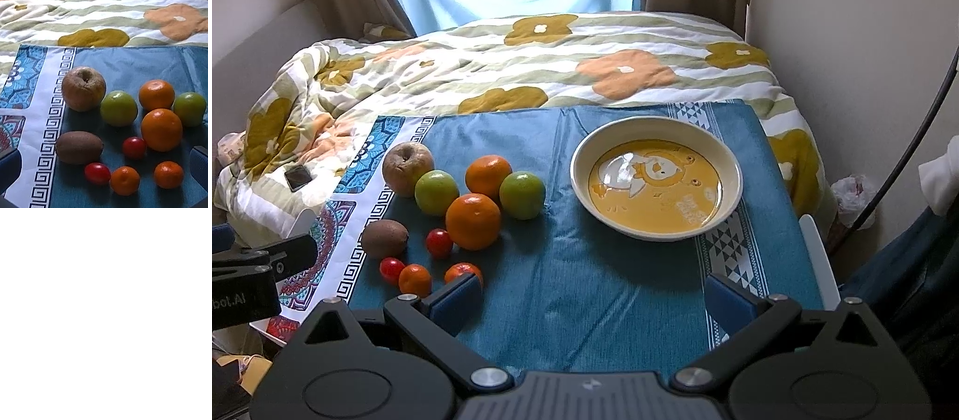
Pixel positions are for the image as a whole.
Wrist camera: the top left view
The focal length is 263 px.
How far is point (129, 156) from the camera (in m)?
0.357
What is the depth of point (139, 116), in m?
0.423
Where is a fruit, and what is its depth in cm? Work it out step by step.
Pixel: (120, 121)
Opposite edges: (100, 108), (138, 108)
Apparent size = 138 - 100 = 38 px
Actual size ≈ 5.7 cm
Depth = focal length · actual size / apparent size = 263 · 5.7 / 38 = 39.5 cm
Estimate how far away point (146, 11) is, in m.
1.085
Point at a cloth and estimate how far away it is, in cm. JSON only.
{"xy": [198, 65], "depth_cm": 51.5}
